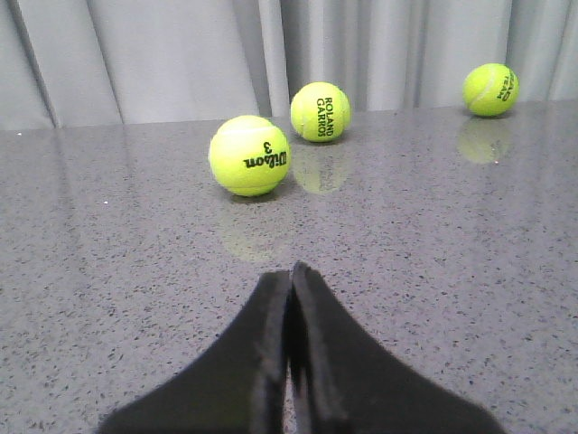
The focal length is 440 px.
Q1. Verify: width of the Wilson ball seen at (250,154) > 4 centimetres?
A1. Yes

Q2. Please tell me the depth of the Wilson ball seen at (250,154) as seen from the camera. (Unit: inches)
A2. 13.6 inches

